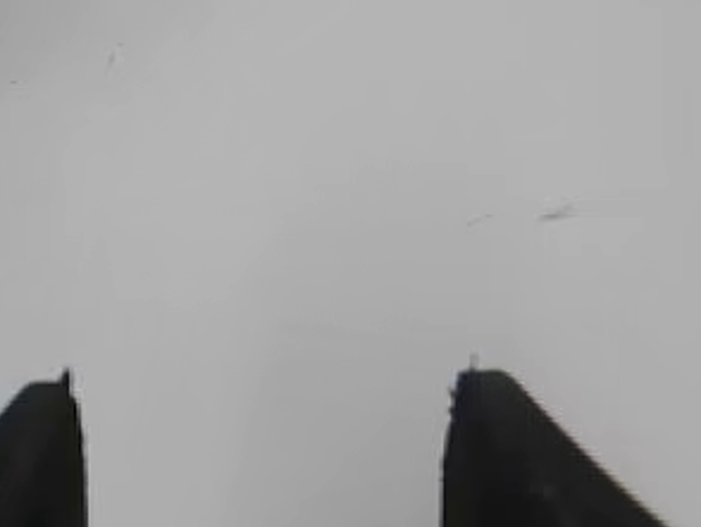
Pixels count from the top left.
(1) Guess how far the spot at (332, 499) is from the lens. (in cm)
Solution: That's 33.4cm.
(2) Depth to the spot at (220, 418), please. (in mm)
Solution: Somewhere near 345mm.
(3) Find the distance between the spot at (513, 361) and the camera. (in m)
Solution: 0.360m from the camera.
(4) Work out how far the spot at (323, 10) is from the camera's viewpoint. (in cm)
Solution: 43.3cm.
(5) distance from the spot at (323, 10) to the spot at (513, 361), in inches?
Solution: About 6.1in apart.
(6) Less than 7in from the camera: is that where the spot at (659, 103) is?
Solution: no
